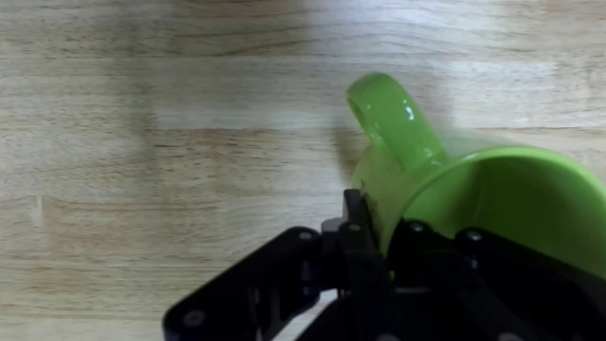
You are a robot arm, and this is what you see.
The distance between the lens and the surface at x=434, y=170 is 12.6 cm.
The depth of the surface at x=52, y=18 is 24.3 cm.
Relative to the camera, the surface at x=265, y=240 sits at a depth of 27.5 cm.
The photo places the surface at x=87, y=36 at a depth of 24.4 cm.
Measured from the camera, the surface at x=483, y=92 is 24.2 cm away.
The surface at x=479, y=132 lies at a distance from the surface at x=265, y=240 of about 17.8 cm.
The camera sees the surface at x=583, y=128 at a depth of 24.5 cm.
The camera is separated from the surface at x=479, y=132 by 24.8 cm.
